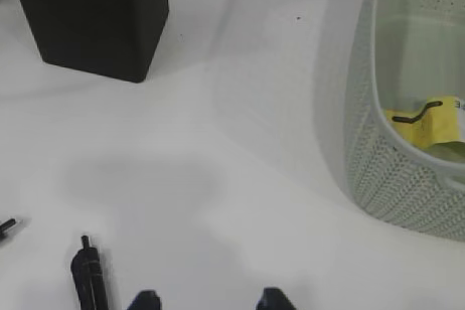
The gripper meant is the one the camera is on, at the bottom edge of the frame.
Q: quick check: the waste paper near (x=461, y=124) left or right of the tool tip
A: Right.
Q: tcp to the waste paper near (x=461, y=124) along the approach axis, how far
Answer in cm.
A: 18.7 centimetres.
